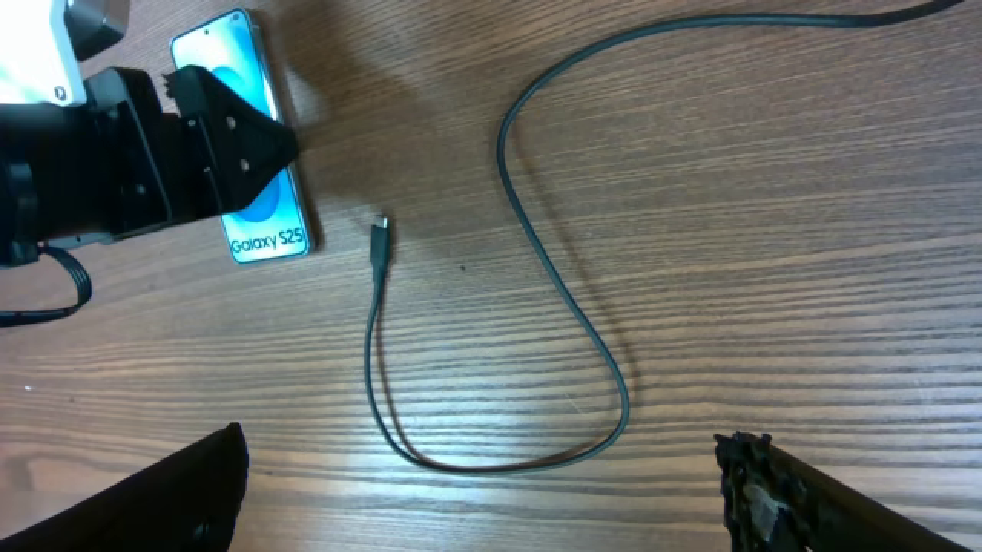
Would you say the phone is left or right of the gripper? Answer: The phone? left.
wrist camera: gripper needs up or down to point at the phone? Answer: Up, in the camera frame.
